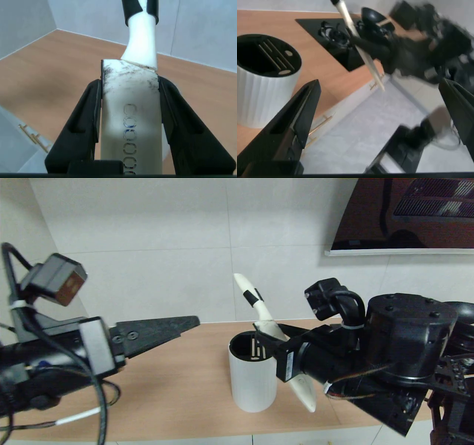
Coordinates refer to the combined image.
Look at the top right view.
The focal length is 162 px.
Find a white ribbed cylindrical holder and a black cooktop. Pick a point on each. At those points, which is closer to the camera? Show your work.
White ribbed cylindrical holder: at (256, 84), depth: about 30.4 cm
Black cooktop: at (335, 36), depth: about 94.3 cm
Compare the depths: 30.4 < 94.3
Closer to the camera: white ribbed cylindrical holder
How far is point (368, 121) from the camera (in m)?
1.769
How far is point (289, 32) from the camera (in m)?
0.749
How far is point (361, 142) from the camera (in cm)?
157.5
